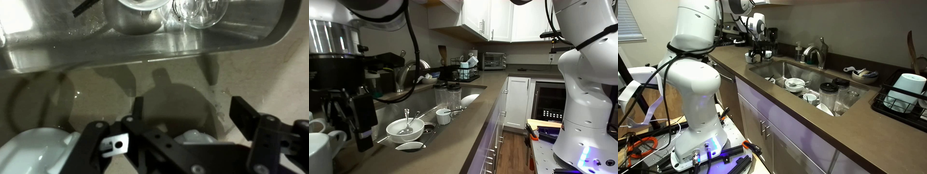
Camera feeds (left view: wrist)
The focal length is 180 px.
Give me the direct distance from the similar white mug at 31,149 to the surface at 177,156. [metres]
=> 0.129 metres
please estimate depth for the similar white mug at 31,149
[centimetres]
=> 14.3 centimetres
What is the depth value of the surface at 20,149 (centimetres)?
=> 14.2 centimetres
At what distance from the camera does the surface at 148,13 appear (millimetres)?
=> 323 millimetres
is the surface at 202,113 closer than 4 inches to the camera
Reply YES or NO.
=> NO
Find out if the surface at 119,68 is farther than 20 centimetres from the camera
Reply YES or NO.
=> NO
